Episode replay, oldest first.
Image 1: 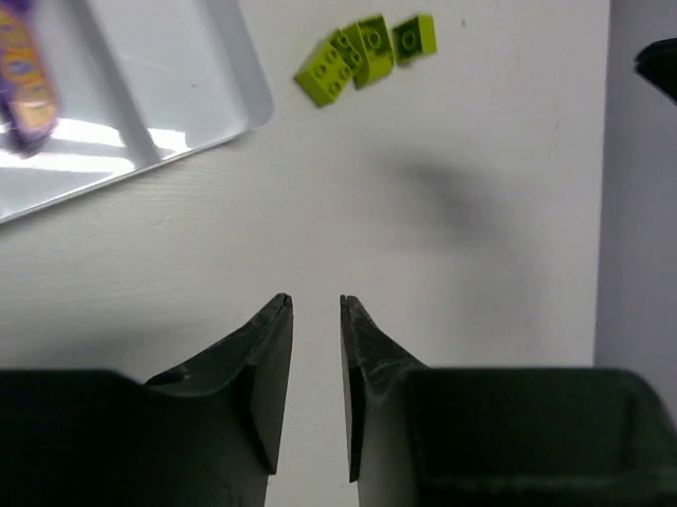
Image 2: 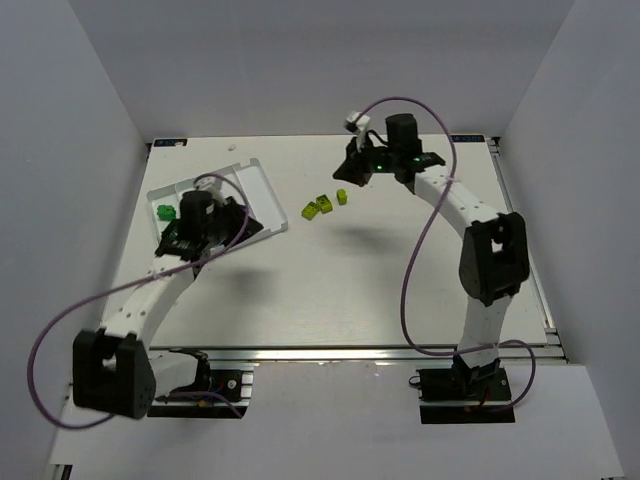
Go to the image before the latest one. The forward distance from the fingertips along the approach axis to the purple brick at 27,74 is 99 mm.
